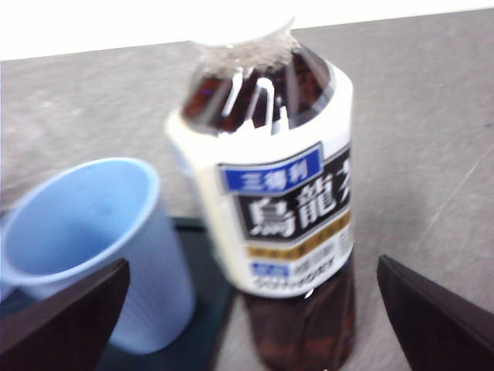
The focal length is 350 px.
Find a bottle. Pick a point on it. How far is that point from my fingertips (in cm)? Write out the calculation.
Where the fingertips would meet: pixel (255, 268), depth ≈ 12.3 cm
Bottle: pixel (258, 133), depth ≈ 9.3 cm
Forward = object depth - fingertip depth = 9.3 - 12.3 = -3.0 cm
Right of the fingertips ≈ 0.0 cm
Down from the fingertips ≈ -4.3 cm
Straight-line distance = √(forward² + right² + down²) = √((-3.0)² + 0.0² + (-4.3)²) = 5.2 cm
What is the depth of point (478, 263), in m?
0.234
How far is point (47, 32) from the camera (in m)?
0.659
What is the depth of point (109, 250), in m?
0.162
